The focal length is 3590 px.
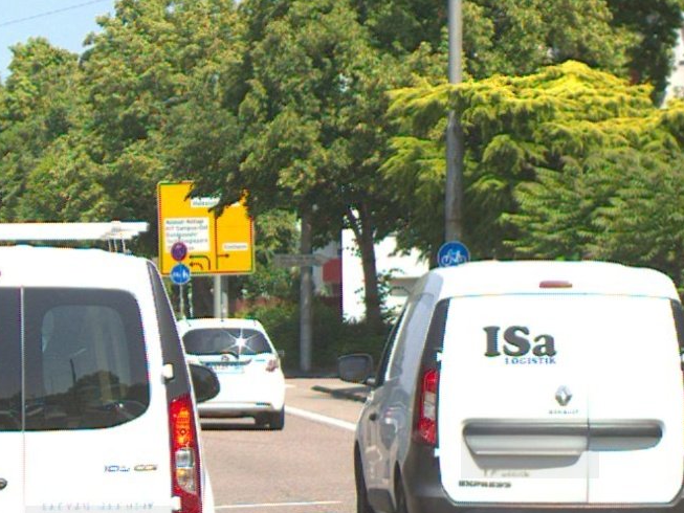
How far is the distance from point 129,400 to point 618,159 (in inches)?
1805

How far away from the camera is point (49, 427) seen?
1310cm

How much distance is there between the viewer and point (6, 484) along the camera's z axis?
13130 mm

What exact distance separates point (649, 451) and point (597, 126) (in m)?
46.6

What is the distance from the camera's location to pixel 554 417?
19.2m

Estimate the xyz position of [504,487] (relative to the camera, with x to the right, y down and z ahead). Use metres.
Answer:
(0.87, 1.22, 19.24)

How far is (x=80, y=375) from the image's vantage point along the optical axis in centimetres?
1322

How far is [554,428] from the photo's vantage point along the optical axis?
1923cm

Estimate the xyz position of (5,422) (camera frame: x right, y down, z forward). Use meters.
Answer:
(-1.23, 0.60, 13.05)

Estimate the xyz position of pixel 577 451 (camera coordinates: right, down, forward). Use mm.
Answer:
(1255, 1035, 19248)

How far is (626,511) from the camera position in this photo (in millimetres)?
19183

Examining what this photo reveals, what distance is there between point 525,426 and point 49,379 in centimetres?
650

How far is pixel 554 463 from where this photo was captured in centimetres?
1910

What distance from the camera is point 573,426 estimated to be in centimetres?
1926

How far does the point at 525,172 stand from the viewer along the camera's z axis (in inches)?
2601

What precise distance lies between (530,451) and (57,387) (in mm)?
6448
